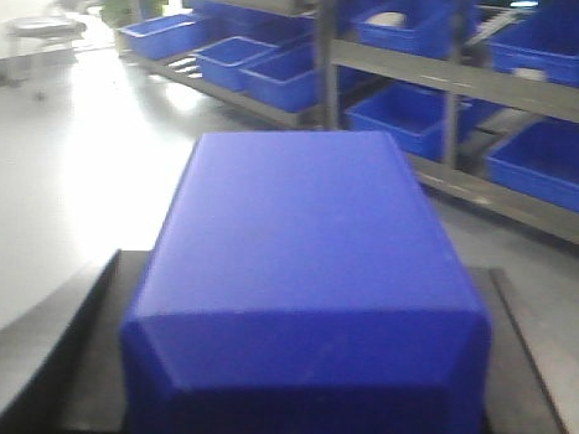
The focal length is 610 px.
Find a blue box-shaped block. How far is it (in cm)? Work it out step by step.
Position in the image: (308, 319)
Endpoints: (127, 312), (486, 312)
Size in the image = 486 - 127 = 359 px
Physical size ~ 4.2 cm
Depth = focal length * physical size / size in the image = 610 * 4.2 / 359 = 7.1 cm
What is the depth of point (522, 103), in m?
1.91
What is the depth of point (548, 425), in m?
0.07
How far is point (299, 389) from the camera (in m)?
0.07
